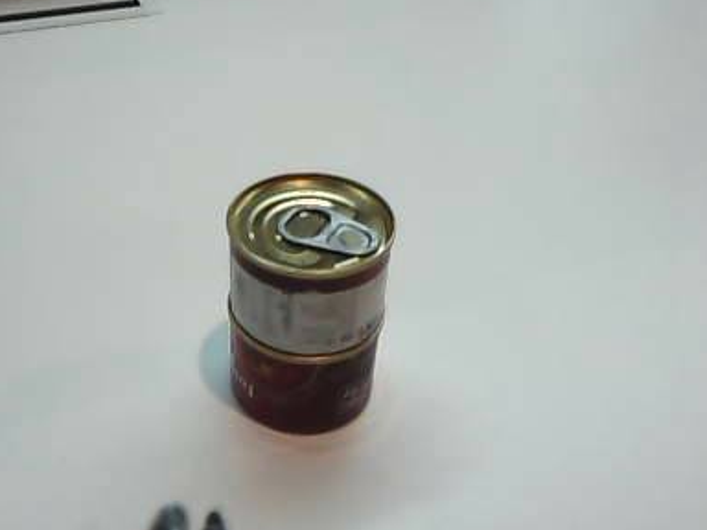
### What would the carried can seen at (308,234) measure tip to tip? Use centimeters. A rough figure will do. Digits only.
9

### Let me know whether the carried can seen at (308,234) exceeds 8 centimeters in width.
nope

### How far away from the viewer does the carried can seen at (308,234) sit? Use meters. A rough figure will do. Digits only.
0.26

